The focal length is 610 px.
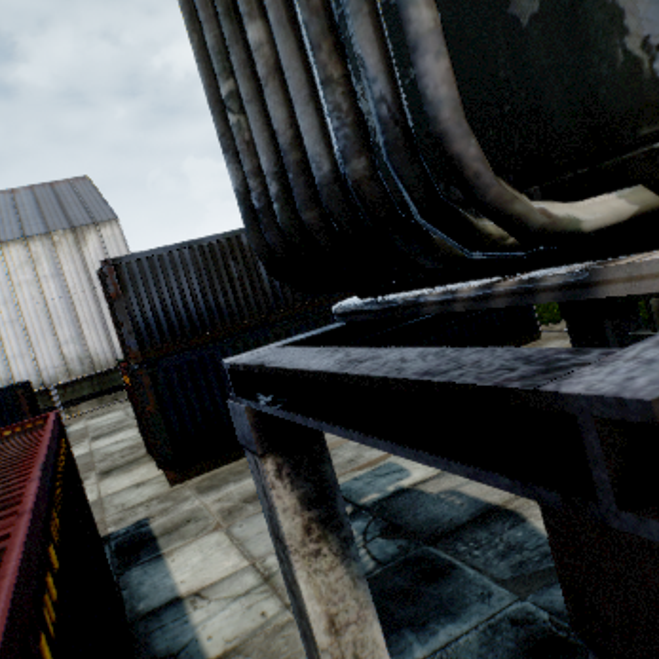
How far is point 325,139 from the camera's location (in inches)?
69.3

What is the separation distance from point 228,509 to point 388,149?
11.7 metres

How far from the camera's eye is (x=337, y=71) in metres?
1.57

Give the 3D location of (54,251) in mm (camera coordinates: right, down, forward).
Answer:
(-17471, -5028, 39480)

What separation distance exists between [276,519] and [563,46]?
2180 mm

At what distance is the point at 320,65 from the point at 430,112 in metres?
0.49

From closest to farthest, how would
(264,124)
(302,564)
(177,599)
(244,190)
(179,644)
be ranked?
(264,124), (244,190), (302,564), (179,644), (177,599)

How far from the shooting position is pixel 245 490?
13075mm

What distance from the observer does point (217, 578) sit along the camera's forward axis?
9.33m

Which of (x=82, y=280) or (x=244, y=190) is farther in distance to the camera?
(x=82, y=280)

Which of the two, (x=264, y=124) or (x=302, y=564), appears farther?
(x=302, y=564)

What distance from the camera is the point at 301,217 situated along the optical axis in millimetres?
2175

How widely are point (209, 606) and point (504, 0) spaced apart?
857 cm

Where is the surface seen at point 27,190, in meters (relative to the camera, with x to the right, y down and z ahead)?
(-23.48, -10.91, 48.31)

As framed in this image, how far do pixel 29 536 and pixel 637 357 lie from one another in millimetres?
3458

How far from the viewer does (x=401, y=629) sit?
6.68 meters

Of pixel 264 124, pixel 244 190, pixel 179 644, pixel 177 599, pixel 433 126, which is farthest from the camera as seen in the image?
pixel 177 599

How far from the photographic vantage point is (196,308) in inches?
708

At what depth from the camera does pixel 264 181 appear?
2316mm

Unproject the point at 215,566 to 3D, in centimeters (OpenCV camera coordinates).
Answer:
(-176, 371, 974)

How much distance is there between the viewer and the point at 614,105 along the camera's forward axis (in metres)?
1.46

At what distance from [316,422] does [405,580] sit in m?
6.52

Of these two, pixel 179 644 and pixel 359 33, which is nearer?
pixel 359 33
